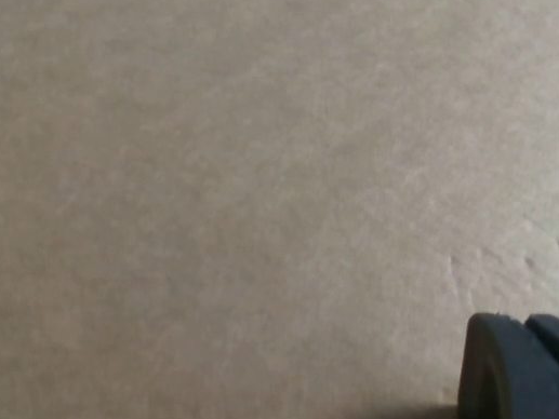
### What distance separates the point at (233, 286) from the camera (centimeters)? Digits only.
16.4

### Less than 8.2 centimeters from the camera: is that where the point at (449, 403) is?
no

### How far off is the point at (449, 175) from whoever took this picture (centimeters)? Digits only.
20.9

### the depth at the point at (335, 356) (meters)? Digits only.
0.157

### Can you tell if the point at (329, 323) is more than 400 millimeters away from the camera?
no

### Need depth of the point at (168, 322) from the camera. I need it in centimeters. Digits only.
15.4

